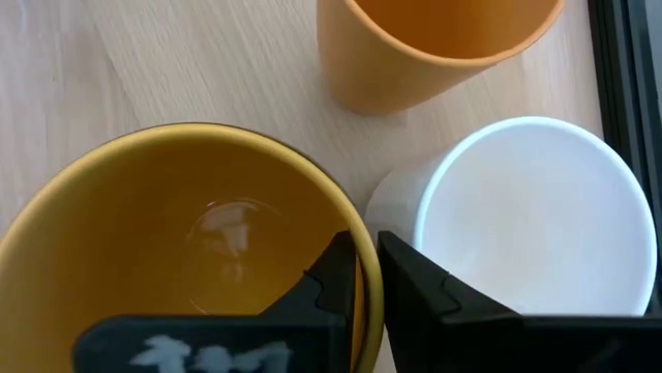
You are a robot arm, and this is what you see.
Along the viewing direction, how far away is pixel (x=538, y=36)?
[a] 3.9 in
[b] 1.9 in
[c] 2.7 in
a
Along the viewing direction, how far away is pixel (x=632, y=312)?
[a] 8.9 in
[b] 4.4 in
b
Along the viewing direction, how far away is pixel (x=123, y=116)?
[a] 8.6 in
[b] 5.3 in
a
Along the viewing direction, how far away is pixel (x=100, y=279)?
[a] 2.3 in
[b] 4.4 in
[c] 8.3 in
b
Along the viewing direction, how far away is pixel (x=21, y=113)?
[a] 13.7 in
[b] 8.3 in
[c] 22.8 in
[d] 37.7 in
b
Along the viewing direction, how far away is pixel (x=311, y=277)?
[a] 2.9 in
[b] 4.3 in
a
